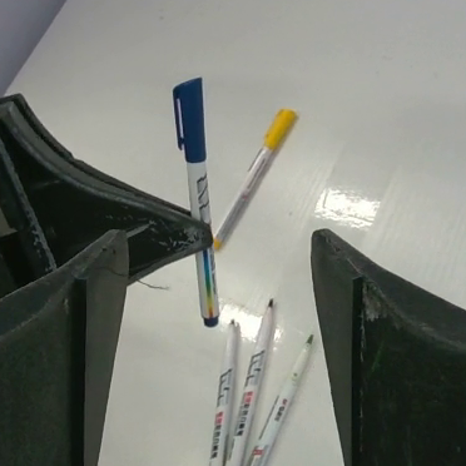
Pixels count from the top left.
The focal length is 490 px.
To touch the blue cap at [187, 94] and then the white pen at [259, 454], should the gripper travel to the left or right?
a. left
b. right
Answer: b
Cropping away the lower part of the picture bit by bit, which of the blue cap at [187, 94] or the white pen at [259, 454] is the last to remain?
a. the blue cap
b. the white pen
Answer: a
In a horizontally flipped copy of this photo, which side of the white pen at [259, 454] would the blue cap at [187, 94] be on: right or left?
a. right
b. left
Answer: a
